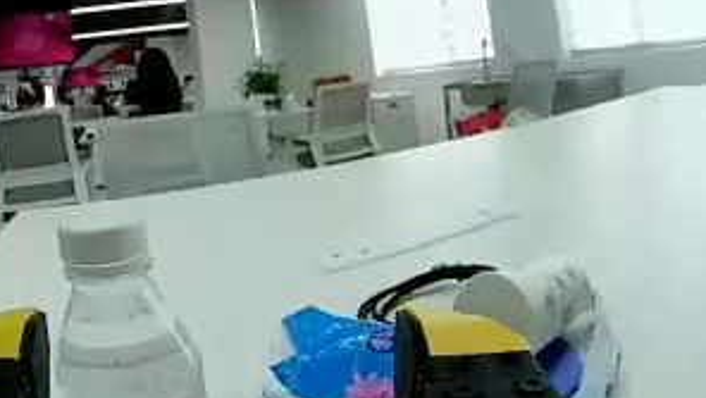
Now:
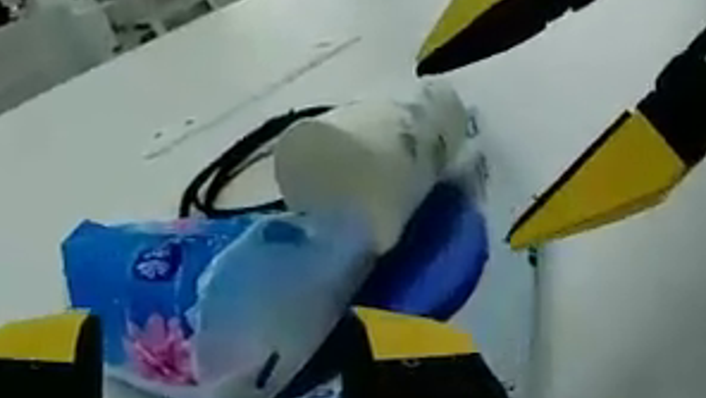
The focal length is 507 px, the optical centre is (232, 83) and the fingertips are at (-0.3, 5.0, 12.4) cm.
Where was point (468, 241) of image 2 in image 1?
[567, 376]
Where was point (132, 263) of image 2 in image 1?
[366, 338]
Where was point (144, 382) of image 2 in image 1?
out of view
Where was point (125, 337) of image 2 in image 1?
[350, 383]
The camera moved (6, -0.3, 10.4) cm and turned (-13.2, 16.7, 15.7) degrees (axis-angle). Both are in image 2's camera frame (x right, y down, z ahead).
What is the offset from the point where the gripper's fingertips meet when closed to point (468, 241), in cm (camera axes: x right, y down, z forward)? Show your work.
Match in image 1: (567, 376)
Lens distortion: too large to triangulate
Depth ≈ 19.1 cm
Right of the camera ≈ 10.0 cm
Down from the camera ≈ 6.7 cm
From the fingertips = (right, down, depth) - fingertips = (10.0, 6.7, 19.1) - (-0.3, 5.0, 12.4) = (10.3, 1.7, 6.7) cm
Between the fingers? no
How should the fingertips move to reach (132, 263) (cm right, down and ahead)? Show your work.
Match in image 1: (366, 338)
Lens distortion: too large to triangulate
Depth ≈ 18.1 cm
Right of the camera ≈ -3.8 cm
Down from the camera ≈ 6.8 cm
From the fingertips = (right, down, depth) - fingertips = (-3.8, 6.8, 18.1) - (-0.3, 5.0, 12.4) = (-3.5, 1.8, 5.7) cm
Between the fingers? no
